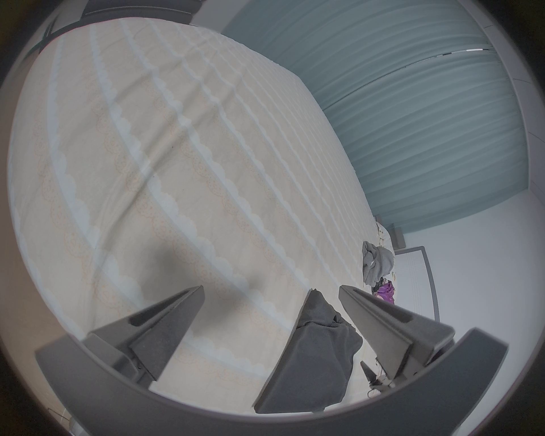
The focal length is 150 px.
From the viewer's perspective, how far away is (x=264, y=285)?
18.2cm

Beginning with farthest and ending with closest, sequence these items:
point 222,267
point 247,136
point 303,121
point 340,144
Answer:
point 340,144
point 303,121
point 247,136
point 222,267

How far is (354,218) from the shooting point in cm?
60.7

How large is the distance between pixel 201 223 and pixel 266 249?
9.4cm

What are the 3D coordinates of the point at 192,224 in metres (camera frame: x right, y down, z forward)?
(-0.081, 0.006, 0.138)

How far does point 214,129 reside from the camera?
7.26 inches

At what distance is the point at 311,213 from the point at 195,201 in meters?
0.241

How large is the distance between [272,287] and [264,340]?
73mm

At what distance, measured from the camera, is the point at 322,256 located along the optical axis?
0.307 meters

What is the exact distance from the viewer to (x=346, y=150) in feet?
4.293

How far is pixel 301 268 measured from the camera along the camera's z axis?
0.245 metres

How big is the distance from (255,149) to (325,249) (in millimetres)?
258

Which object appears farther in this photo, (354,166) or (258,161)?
(354,166)

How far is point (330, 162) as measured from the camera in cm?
56.6

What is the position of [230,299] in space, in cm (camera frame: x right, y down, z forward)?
(-4.5, 8.8, 14.4)

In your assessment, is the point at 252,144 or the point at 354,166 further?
the point at 354,166

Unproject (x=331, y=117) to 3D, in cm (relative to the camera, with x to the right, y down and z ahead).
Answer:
(57.7, -97.0, 118.6)

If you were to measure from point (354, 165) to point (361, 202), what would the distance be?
2.274 ft

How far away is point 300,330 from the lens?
0.190 metres

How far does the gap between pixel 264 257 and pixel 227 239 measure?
5.8cm

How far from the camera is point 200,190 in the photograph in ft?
0.501

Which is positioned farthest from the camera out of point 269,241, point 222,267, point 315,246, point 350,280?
point 350,280

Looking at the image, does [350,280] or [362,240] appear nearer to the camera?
[350,280]
